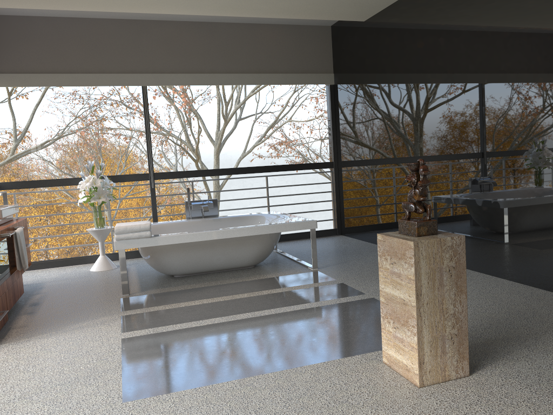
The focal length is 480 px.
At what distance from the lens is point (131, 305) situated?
13.0 feet

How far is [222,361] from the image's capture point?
8.88 feet

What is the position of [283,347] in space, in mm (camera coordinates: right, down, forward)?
(40, 864, 2856)

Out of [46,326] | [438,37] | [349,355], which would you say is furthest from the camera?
[438,37]

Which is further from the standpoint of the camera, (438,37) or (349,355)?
(438,37)

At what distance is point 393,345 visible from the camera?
7.99 ft

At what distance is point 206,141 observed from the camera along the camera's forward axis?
26.3 feet

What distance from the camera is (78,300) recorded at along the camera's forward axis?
14.0 feet

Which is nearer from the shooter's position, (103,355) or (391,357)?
(391,357)

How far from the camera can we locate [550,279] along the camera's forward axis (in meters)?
3.63

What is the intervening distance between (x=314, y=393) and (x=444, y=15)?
3.76 metres

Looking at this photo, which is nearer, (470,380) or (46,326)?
(470,380)

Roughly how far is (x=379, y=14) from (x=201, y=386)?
15.5 feet

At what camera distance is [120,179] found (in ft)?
19.8

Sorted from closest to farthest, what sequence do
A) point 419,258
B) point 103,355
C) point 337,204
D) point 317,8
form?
point 419,258 < point 103,355 < point 317,8 < point 337,204

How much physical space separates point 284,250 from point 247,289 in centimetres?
182

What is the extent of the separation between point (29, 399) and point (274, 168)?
4.69 m

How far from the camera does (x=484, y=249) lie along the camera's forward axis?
168 inches

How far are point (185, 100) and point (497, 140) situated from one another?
470 inches

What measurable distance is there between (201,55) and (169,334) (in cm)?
414

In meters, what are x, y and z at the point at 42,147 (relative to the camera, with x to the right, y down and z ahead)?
(-8.17, -1.92, 16.71)

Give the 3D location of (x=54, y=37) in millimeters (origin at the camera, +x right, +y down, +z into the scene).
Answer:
(-2645, -1971, 5700)

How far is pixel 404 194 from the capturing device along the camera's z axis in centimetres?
539
